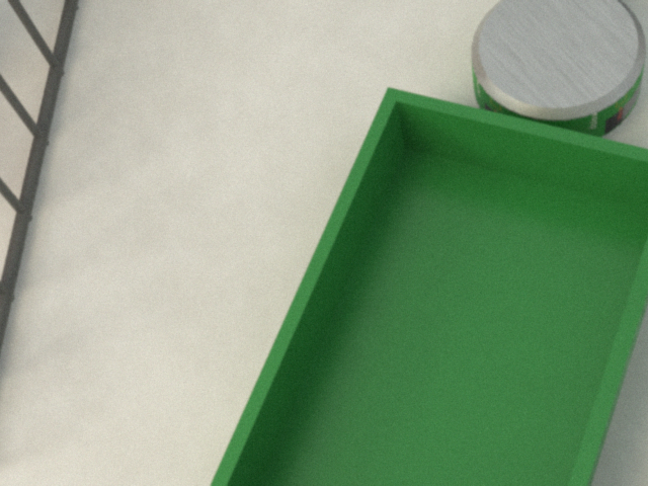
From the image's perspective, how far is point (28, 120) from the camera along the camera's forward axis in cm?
59.5

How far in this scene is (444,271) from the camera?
53.9 centimetres

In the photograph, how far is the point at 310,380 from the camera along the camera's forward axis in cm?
52.4

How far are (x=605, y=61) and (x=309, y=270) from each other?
7.09 inches

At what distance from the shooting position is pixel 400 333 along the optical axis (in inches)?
20.77

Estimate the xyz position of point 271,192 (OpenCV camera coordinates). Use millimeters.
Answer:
(-27, -26, 579)

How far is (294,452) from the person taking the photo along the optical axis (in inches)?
20.05

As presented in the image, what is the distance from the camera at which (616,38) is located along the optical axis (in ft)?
1.79

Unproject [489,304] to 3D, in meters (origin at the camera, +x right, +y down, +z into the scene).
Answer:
(0.079, 0.029, 0.527)

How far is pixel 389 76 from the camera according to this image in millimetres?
601

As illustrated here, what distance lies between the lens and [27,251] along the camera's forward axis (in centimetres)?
58.8

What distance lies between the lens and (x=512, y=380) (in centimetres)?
50.8

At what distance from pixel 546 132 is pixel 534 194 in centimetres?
4.4

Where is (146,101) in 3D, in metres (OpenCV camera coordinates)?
(-0.101, -0.080, 0.621)

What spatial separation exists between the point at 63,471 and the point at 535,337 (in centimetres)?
23.3

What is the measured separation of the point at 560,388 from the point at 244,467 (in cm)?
14.7
